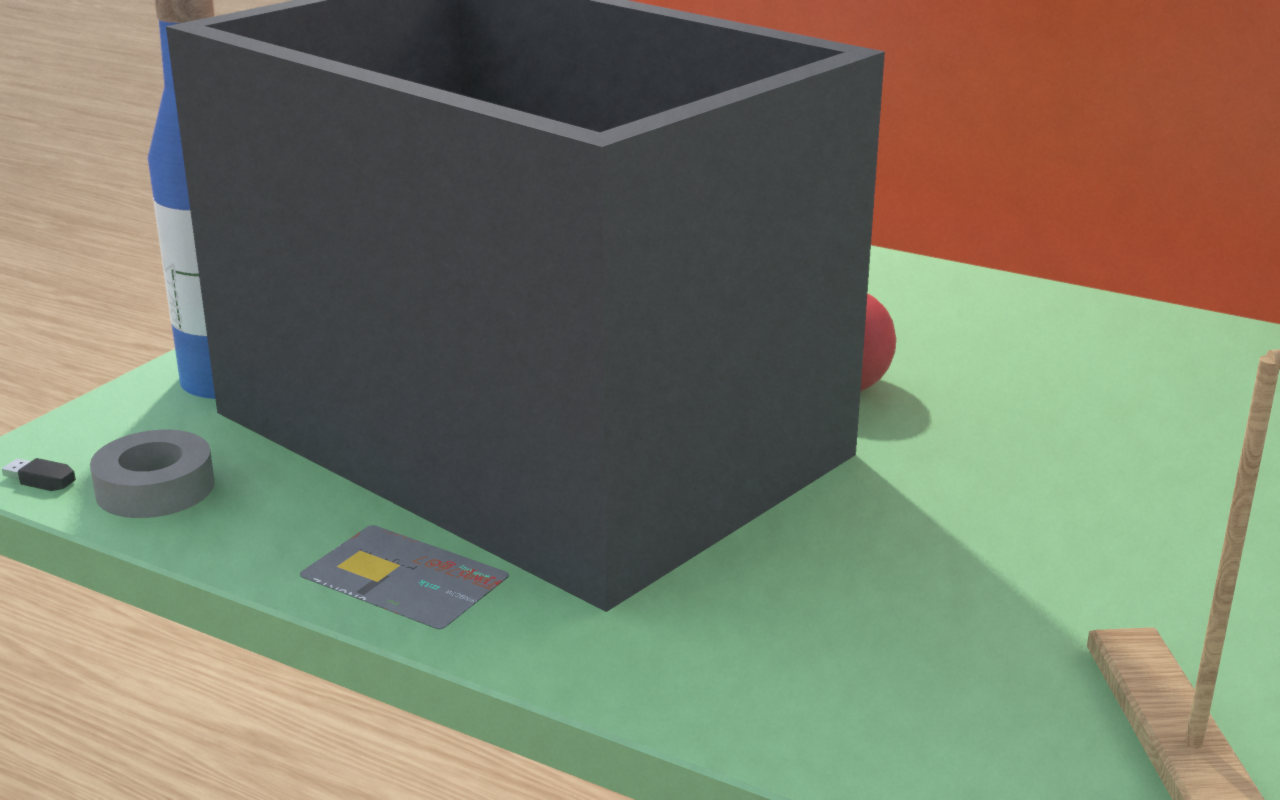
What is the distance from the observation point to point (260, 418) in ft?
2.850

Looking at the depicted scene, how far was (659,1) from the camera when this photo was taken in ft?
4.315

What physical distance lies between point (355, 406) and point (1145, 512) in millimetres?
404

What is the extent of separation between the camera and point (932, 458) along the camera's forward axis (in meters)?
0.852

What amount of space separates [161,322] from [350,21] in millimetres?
1748

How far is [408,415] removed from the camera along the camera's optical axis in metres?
0.773

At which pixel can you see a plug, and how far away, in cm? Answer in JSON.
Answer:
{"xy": [40, 473], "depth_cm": 81.7}

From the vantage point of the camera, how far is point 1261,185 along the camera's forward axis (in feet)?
3.712

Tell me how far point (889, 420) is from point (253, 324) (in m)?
0.354

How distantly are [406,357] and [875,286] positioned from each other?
0.415 meters

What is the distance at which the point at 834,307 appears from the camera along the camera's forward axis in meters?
0.793

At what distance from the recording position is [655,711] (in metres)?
0.657

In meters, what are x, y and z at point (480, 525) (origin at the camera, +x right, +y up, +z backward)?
(-0.077, -0.061, -0.764)

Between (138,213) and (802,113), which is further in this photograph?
(138,213)

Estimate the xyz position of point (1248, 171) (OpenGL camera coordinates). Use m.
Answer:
(0.436, 0.164, -1.132)

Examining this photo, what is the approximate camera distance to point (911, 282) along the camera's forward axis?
107.4cm

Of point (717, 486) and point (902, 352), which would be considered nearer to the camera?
point (717, 486)

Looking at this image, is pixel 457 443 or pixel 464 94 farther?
pixel 464 94
